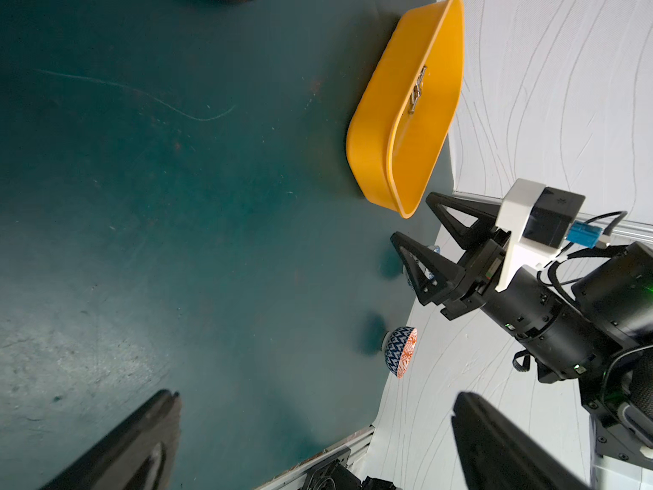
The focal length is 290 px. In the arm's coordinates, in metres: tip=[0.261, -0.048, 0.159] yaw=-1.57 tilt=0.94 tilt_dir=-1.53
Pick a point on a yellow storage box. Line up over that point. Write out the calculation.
Yellow storage box: pixel (379, 153)
Going straight down, the gripper lands at: (122, 273)
Error right in the image: about 0.231 m
Error up in the image: about 0.045 m
Image right, in the arm's axes = (cos(yaw), sin(yaw)) = (cos(-1.57), sin(-1.57)) = (0.001, -1.000)
Image up, in the arm's axes = (-sin(yaw), cos(yaw)) = (1.000, 0.001)
Move = error right * image right + error up * image up = 0.231 * (0.001, -1.000) + 0.045 * (1.000, 0.001) = (0.045, -0.231) m
Target = tip + move = (0.261, -0.048) + (0.045, -0.231) = (0.306, -0.279) m
Distance to move = sqrt(0.045^2 + (-0.231)^2) = 0.235 m
Lined up already (within 0.02 m)? 0.235 >= 0.02, so no
